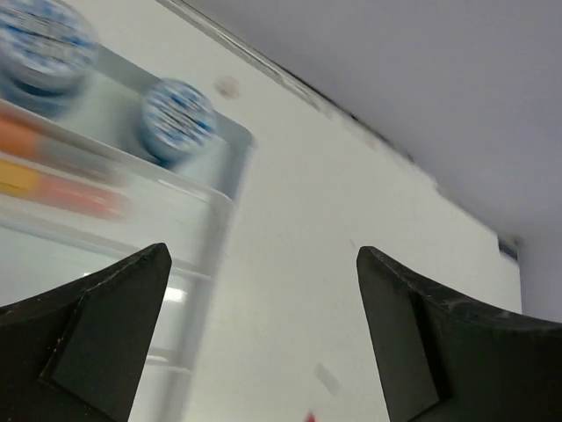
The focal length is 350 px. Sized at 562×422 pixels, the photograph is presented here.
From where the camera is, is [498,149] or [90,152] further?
[498,149]

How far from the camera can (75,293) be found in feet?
0.297

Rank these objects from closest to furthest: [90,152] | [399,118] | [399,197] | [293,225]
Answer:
[90,152] → [293,225] → [399,118] → [399,197]

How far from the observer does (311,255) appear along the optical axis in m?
0.441

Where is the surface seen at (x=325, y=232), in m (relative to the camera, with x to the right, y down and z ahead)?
(0.068, 0.024, 0.462)

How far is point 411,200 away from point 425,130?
119 millimetres

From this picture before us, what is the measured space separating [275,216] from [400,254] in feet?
0.830

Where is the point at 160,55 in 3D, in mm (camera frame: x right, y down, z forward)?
(-122, -169, 365)

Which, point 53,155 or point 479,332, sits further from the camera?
point 53,155

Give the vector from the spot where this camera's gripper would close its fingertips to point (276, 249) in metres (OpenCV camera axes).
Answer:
(0.007, 0.025, 0.261)

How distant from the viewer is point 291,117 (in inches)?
18.23

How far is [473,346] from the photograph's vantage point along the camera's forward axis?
0.207 feet

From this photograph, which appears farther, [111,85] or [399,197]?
[399,197]

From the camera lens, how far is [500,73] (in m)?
0.422

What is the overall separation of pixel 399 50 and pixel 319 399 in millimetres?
435

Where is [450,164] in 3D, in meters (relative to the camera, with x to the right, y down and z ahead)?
(0.327, -0.092, 0.637)

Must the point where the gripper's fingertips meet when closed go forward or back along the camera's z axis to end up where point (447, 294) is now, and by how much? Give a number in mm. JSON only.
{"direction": "back", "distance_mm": 59}

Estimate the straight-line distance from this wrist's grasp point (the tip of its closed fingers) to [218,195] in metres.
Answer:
0.206

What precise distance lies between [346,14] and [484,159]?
1.244 ft

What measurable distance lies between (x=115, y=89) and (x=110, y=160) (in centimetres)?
7.9

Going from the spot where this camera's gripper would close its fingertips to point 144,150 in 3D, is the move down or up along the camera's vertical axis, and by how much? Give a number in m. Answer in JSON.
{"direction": "up", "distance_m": 0.072}

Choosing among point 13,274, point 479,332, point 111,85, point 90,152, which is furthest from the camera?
point 111,85

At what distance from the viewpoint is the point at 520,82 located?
0.429 metres

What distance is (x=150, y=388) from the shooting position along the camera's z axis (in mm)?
299

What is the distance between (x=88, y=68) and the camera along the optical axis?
9.99 inches

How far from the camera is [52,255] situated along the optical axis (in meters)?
0.274

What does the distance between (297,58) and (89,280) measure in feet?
1.440
